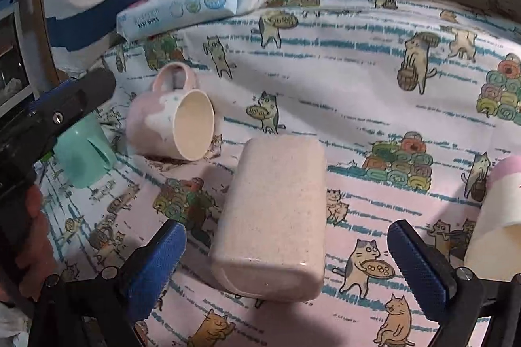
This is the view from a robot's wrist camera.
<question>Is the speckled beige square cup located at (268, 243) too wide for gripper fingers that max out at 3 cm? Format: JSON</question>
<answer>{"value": true}</answer>
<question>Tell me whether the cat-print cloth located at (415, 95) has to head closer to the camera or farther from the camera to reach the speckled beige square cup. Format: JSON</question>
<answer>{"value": "closer"}</answer>
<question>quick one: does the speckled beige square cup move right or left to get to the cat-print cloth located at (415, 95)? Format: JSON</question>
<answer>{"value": "right"}</answer>
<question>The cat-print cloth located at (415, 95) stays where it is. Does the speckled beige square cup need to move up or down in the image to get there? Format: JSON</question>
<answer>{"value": "up"}</answer>
